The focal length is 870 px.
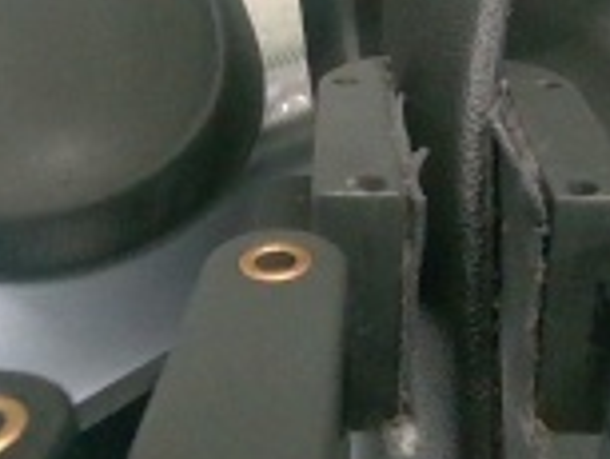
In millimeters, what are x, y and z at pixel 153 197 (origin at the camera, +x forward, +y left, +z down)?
(164, 28, -6)

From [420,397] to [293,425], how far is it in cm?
4.0

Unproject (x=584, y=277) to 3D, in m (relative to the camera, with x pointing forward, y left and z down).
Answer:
(0.082, -0.027, 0.005)

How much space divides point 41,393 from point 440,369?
0.04 m

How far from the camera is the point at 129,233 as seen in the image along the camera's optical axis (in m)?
0.16

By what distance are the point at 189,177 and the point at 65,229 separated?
0.02 meters

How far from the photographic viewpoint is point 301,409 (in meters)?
0.06

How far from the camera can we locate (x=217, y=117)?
0.561 feet

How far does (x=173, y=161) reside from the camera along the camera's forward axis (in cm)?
16.5

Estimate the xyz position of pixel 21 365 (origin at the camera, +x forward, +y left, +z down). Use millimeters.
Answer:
(184, 57, 27)

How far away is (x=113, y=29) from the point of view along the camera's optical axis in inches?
7.19

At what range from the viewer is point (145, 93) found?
0.570ft

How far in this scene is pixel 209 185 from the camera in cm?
16.9

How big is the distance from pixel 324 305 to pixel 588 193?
0.094 feet

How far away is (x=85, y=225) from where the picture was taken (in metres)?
0.16

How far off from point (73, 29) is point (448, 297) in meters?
0.12

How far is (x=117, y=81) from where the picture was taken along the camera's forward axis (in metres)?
0.17
